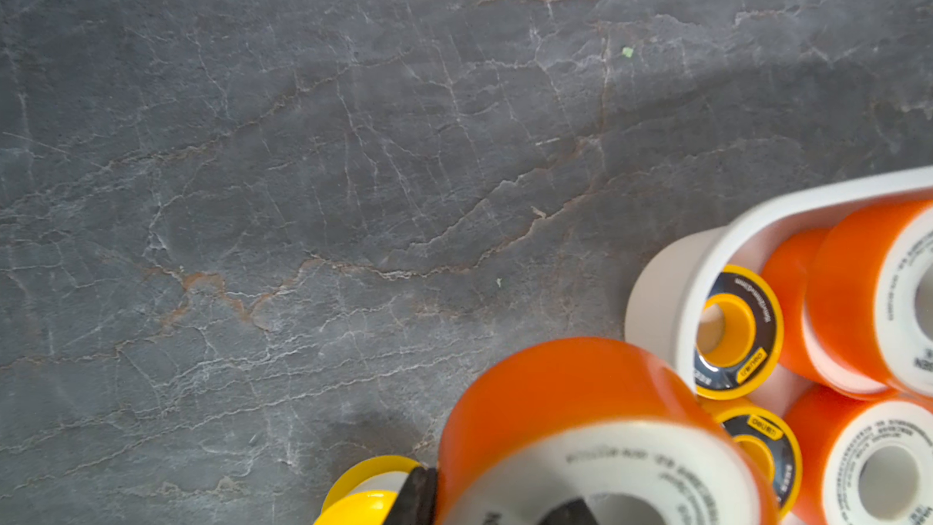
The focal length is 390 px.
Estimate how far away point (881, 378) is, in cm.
14.6
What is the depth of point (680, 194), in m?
0.19
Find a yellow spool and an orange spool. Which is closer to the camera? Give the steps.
Yellow spool: pixel (758, 430), depth ≈ 17.0 cm
Orange spool: pixel (578, 420), depth ≈ 6.9 cm
Depths: 6.9 < 17.0
Answer: orange spool
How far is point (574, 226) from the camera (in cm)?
18.1
